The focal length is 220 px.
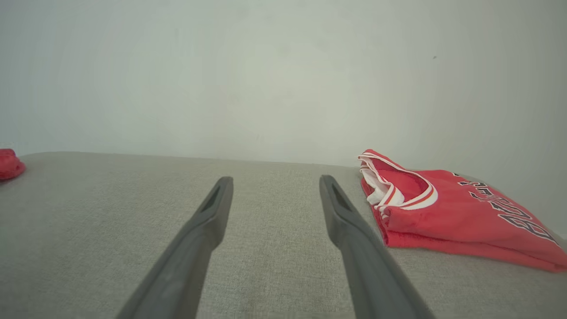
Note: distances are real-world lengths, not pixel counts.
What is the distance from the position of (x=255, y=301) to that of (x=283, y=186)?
0.592 ft

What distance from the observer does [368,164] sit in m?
0.351

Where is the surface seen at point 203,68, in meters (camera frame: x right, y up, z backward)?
(-0.192, 0.256, -0.515)

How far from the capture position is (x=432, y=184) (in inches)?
11.10

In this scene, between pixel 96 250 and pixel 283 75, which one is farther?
pixel 283 75

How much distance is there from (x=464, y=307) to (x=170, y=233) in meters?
0.296

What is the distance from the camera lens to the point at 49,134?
645 millimetres

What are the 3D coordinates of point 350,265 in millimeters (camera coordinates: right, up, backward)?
(23, -31, -74)

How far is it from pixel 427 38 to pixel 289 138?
0.363 metres

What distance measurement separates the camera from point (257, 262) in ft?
0.696

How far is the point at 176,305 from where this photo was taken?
57 mm

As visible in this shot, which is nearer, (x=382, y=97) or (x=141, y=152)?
(x=382, y=97)

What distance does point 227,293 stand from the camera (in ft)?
0.611

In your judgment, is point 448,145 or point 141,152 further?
point 141,152

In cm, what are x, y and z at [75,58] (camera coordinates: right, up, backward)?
(-54.6, 30.5, -54.0)

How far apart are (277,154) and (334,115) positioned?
0.178 metres

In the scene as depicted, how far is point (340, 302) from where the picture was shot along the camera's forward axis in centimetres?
18.1

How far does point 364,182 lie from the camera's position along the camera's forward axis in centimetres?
35.1

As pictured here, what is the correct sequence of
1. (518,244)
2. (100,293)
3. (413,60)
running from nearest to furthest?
(100,293), (518,244), (413,60)

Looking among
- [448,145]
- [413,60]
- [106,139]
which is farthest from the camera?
[106,139]

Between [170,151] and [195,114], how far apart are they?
141 mm

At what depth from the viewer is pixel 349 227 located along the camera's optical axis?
0.262ft

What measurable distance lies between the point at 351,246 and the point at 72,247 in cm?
29.6
